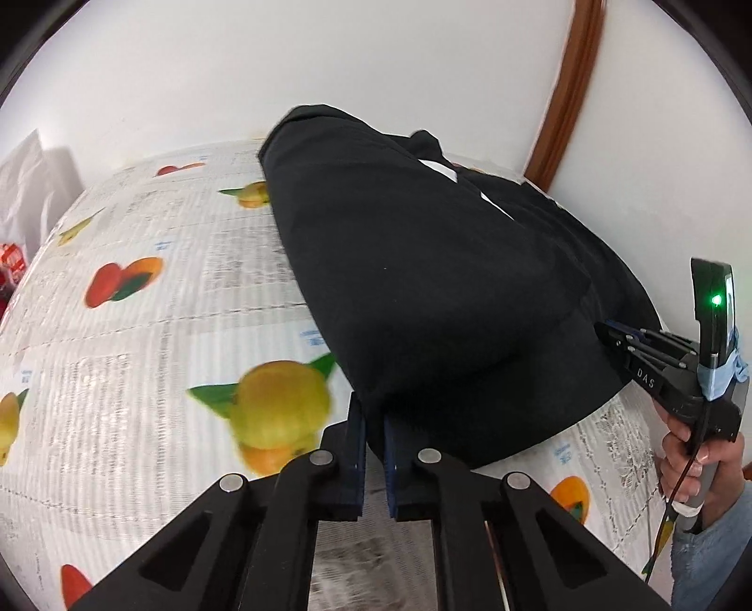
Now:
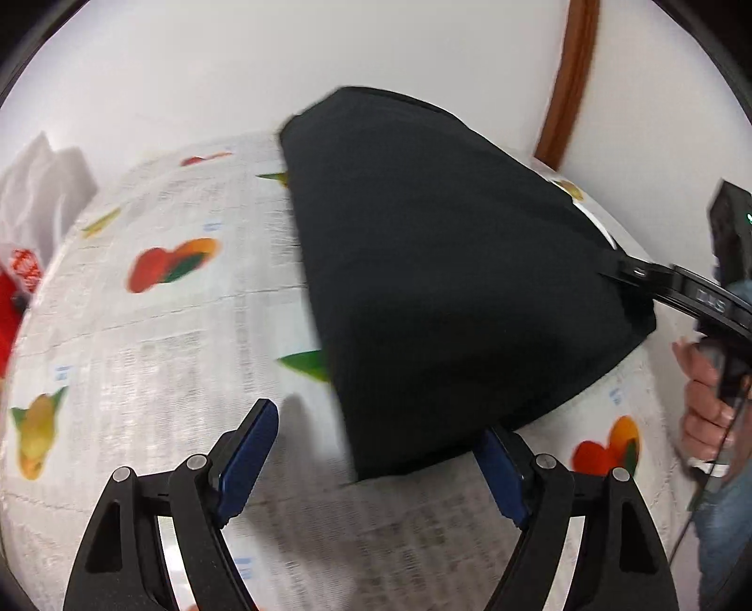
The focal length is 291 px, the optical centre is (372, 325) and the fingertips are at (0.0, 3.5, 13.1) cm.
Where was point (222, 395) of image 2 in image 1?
[140, 417]
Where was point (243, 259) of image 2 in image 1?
[180, 283]
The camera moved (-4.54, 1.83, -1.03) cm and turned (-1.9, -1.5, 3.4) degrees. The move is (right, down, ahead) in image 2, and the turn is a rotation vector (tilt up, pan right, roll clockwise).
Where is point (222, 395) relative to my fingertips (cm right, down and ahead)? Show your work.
Match in image 1: (140, 417)
Lens distortion: too large to triangulate
Depth by eye ≈ 13.0 cm
Right of the camera ≈ -7.6 cm
Down from the camera ≈ 3.6 cm
From the fingertips = (right, down, depth) − fingertips = (-7.6, 3.6, 13.0) − (0.0, 3.5, 13.1) = (-7.6, 0.1, -0.1) cm
Between the fingers? no
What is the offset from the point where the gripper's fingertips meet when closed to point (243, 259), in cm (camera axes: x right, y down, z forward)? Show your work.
Match in image 1: (180, 283)
Lens distortion: too large to triangulate
Depth by eye ≈ 19.1 cm
Right of the camera ≈ -9.3 cm
Down from the camera ≈ -4.7 cm
From the fingertips = (right, down, depth) − fingertips = (-9.3, -4.7, 19.1) − (0.0, 3.5, 13.1) = (-9.3, -8.2, 6.0) cm
Between the fingers? no
